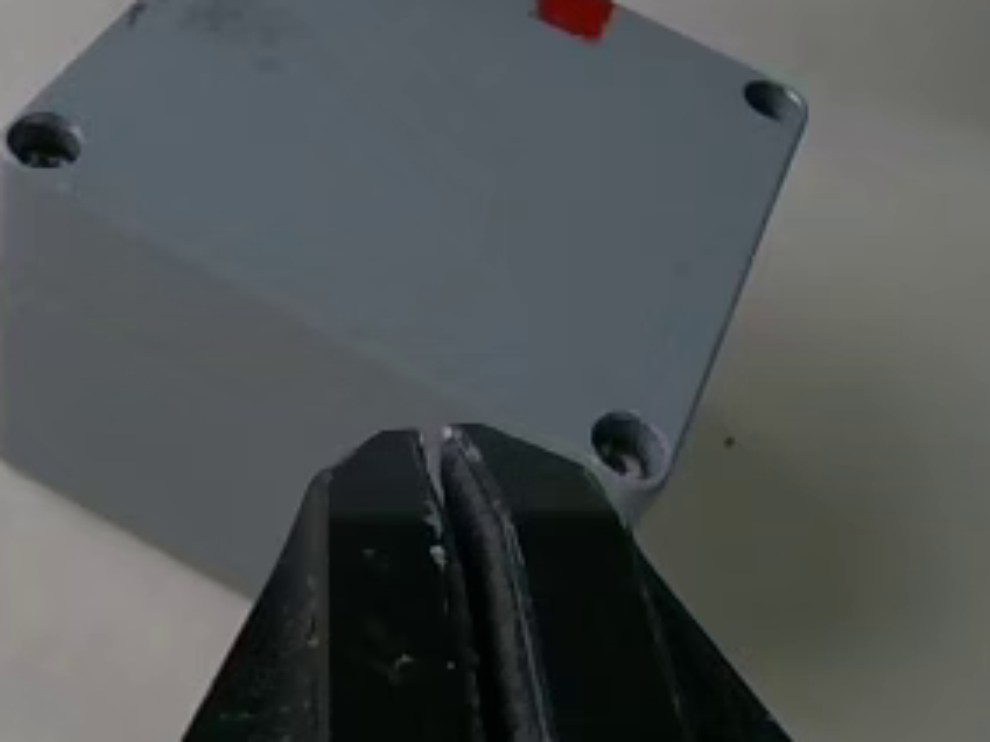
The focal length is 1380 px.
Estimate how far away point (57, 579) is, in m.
0.173
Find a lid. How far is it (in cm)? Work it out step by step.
Location: (411, 159)
Opposite edges: (128, 14), (733, 305)
Apparent size = √((733 - 128)² + (305 - 14)²) = 671 px
Actual size ≈ 7.5 cm
Depth = focal length · actual size / apparent size = 1380 · 7.5 / 671 = 15.4 cm
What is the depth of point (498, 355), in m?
0.139
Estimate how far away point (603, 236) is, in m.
0.153
